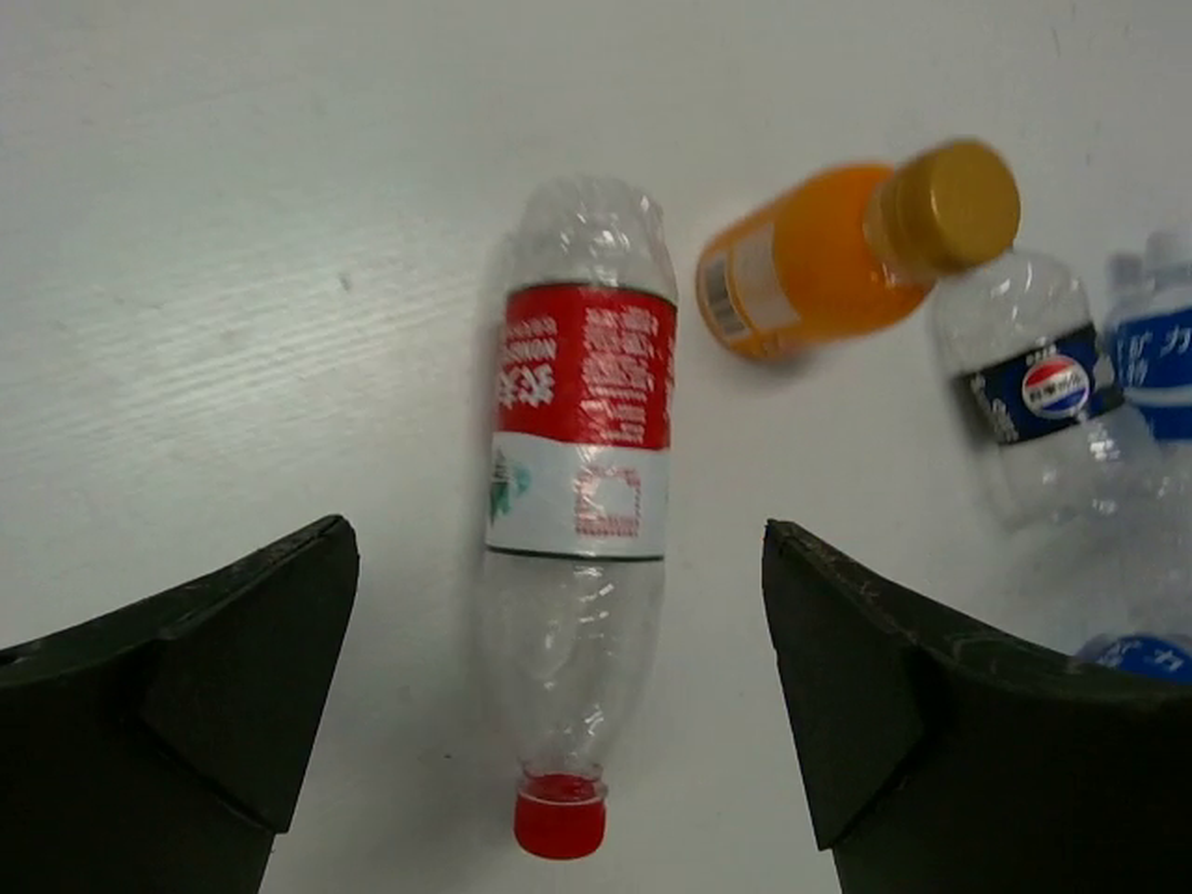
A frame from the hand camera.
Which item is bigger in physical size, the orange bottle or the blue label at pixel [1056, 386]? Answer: The orange bottle
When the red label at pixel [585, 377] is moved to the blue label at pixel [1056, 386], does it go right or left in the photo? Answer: Right
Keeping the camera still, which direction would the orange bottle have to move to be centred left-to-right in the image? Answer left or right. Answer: Left
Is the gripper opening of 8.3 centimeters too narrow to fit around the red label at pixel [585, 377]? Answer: No
